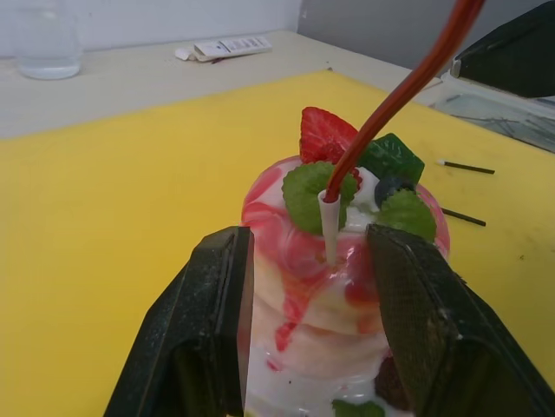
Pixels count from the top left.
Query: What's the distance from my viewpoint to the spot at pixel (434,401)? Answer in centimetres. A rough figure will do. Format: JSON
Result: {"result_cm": 6}
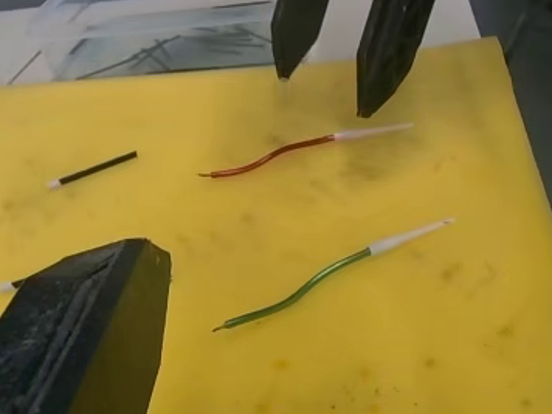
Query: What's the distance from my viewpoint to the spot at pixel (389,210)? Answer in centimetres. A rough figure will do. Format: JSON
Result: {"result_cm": 29}
